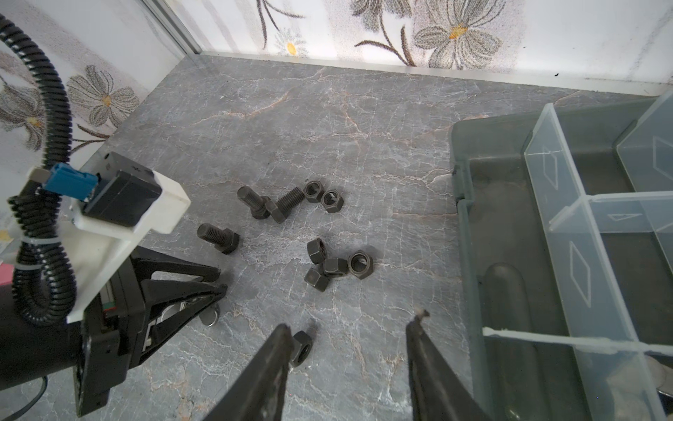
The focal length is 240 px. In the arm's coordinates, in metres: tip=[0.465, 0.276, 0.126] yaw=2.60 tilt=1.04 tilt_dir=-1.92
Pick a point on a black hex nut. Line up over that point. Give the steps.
Black hex nut: at (335, 266)
Where the gripper would land: (385, 345)
Gap right in the image ≈ -0.034 m
Gap up in the image ≈ 0.055 m
Image right, in the arm's axes = (cos(yaw), sin(yaw)) = (cos(2.60), sin(2.60)) = (-0.857, 0.516)
Image up, in the arm's axes = (-sin(yaw), cos(yaw)) = (-0.516, -0.857)
Move = gap right · image right + gap up · image up = -0.034 · (-0.857, 0.516) + 0.055 · (-0.516, -0.857) = (0.001, -0.065) m
Goal = tip + move = (0.465, 0.276) + (0.001, -0.065) = (0.466, 0.211) m
Length of the move = √(0.001² + (-0.065)²) = 0.065 m
Lined up to begin with (within 0.02 m)? 0.065 ≥ 0.02, so no
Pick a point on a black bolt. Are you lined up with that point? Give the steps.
Black bolt: at (256, 200)
Where the gripper would land: (385, 345)
Gap right in the image ≈ -0.123 m
Gap up in the image ≈ 0.129 m
Image right, in the arm's axes = (cos(yaw), sin(yaw)) = (cos(2.60), sin(2.60)) = (-0.857, 0.516)
Image up, in the arm's axes = (-sin(yaw), cos(yaw)) = (-0.516, -0.857)
Move = gap right · image right + gap up · image up = -0.123 · (-0.857, 0.516) + 0.129 · (-0.516, -0.857) = (0.039, -0.174) m
Goal = tip + move = (0.465, 0.276) + (0.039, -0.174) = (0.504, 0.102) m
Length of the move = √(0.039² + (-0.174)²) = 0.178 m
Lined up (within 0.02 m)? 0.178 ≥ 0.02, so no
